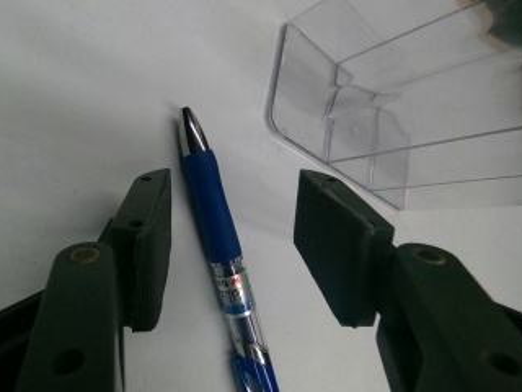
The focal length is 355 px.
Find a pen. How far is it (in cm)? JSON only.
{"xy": [211, 204], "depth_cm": 12.2}
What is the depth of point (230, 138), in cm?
14.2
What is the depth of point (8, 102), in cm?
9.6
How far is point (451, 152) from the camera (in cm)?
14.2
